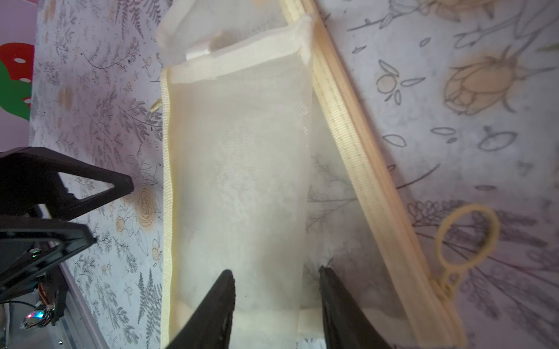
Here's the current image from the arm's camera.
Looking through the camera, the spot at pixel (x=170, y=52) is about 16.7 cm away.
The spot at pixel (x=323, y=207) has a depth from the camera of 10.2 cm.
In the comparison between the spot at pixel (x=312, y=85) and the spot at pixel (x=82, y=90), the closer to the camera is the spot at pixel (x=312, y=85).
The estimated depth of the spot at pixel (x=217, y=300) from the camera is 7.4 cm.
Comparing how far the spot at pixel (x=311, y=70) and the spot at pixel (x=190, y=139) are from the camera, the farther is the spot at pixel (x=190, y=139).
